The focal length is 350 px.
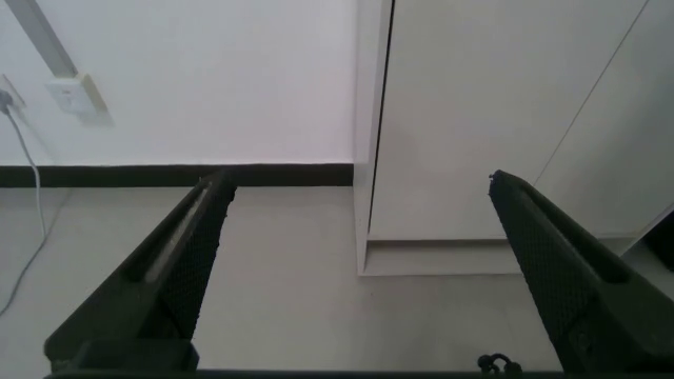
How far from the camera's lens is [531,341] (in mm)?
545

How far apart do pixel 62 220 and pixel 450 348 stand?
2.595 ft

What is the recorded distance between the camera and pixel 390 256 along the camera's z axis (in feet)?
2.032

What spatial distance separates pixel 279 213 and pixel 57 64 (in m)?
0.456

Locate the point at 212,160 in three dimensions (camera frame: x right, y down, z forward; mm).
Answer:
(-258, -71, 721)

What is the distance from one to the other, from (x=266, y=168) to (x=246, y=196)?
0.077m

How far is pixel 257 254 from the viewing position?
0.653 meters

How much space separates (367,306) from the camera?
584mm

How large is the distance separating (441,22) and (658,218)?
47.0 cm

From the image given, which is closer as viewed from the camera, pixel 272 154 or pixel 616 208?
pixel 616 208

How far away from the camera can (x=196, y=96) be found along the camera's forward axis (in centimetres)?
62.0

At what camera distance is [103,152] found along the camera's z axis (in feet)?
2.296

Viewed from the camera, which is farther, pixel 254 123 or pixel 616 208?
pixel 254 123

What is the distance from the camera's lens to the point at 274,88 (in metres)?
0.615

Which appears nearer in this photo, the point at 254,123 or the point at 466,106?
the point at 466,106

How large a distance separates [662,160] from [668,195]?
0.082 metres

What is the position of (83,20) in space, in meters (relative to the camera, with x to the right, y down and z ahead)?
(-0.392, -0.272, 0.531)

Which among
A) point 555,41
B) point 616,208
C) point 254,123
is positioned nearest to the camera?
point 555,41

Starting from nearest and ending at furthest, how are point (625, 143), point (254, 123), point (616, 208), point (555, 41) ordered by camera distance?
point (555, 41), point (625, 143), point (616, 208), point (254, 123)

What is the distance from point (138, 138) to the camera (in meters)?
0.680

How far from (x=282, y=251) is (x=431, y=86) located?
16.84 inches

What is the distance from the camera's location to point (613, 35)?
0.319m

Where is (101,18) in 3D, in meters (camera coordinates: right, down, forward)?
(-0.363, -0.274, 0.529)
